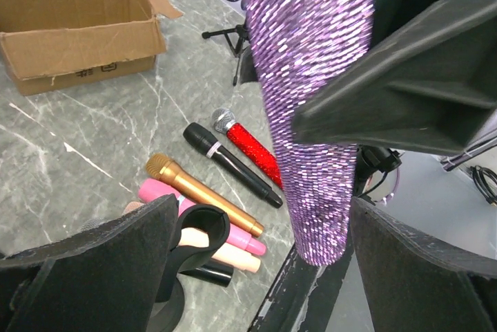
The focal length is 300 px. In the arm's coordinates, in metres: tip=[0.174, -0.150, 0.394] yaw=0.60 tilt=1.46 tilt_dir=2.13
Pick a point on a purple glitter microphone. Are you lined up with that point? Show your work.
Purple glitter microphone: pixel (310, 34)
Going straight down, the gripper lands at: (262, 202)
Gap right in the picture: about -0.013 m (as if seen from straight overhead; perspective puts the point's pixel right of the landing spot)
Gap up in the picture: about 0.018 m
Picture right, in the arm's axes = (cos(yaw), sin(yaw)) = (cos(0.60), sin(0.60)) = (0.825, 0.565)
Picture up, in the arm's axes = (-sin(yaw), cos(yaw)) = (-0.565, 0.825)
Move = gap right * picture right + gap up * picture up = -0.013 * (0.825, 0.565) + 0.018 * (-0.565, 0.825) = (-0.021, 0.008) m
Target = tip + move = (0.174, -0.150) + (-0.021, 0.008) = (0.153, -0.142) m
Distance to move = sqrt((-0.021)^2 + 0.008^2) = 0.022 m
Lined up (within 0.02 m)? 0.022 >= 0.02, so no
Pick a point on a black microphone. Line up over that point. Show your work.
Black microphone: pixel (201, 138)
Going straight down, the gripper lands at: (262, 202)
Gap right in the picture: about -0.014 m
Gap up in the picture: about 0.286 m
Picture right, in the arm's axes = (cos(yaw), sin(yaw)) = (cos(0.60), sin(0.60)) = (0.825, 0.565)
Picture up, in the arm's axes = (-sin(yaw), cos(yaw)) = (-0.565, 0.825)
Move = gap right * picture right + gap up * picture up = -0.014 * (0.825, 0.565) + 0.286 * (-0.565, 0.825) = (-0.173, 0.228) m
Target = tip + move = (0.174, -0.150) + (-0.173, 0.228) = (0.001, 0.078) m
Distance to move = sqrt((-0.173)^2 + 0.228^2) = 0.286 m
Lined up before moving (within 0.02 m)? 0.286 >= 0.02, so no
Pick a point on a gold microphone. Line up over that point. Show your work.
Gold microphone: pixel (164, 169)
Going straight down, the gripper lands at: (262, 202)
Gap right in the picture: about -0.064 m
Gap up in the picture: about 0.199 m
Picture right, in the arm's axes = (cos(yaw), sin(yaw)) = (cos(0.60), sin(0.60)) = (0.825, 0.565)
Picture up, in the arm's axes = (-sin(yaw), cos(yaw)) = (-0.565, 0.825)
Move = gap right * picture right + gap up * picture up = -0.064 * (0.825, 0.565) + 0.199 * (-0.565, 0.825) = (-0.165, 0.128) m
Target = tip + move = (0.174, -0.150) + (-0.165, 0.128) = (0.009, -0.022) m
Distance to move = sqrt((-0.165)^2 + 0.128^2) = 0.209 m
Lined up before moving (within 0.02 m)? 0.209 >= 0.02, so no
